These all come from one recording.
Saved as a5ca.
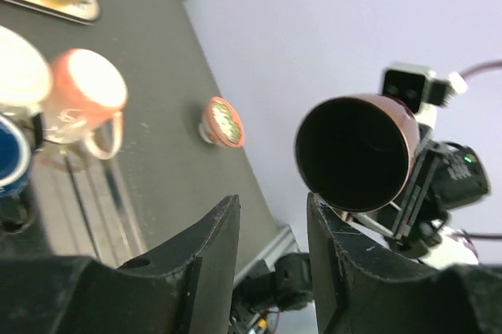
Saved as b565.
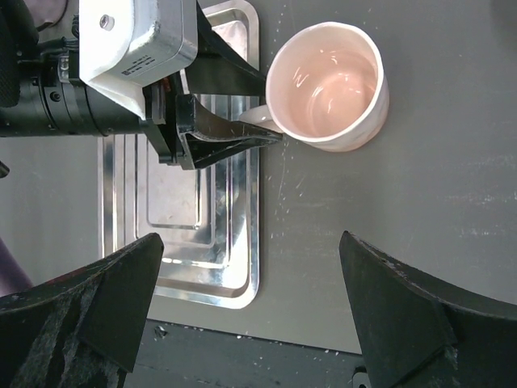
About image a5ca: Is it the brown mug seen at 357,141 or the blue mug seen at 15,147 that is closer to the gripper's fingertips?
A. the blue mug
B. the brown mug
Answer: B
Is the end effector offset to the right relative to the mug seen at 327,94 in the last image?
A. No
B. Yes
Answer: A
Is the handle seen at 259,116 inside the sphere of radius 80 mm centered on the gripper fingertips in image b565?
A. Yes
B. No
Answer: B
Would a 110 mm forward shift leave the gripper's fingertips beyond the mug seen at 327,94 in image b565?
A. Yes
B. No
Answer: B
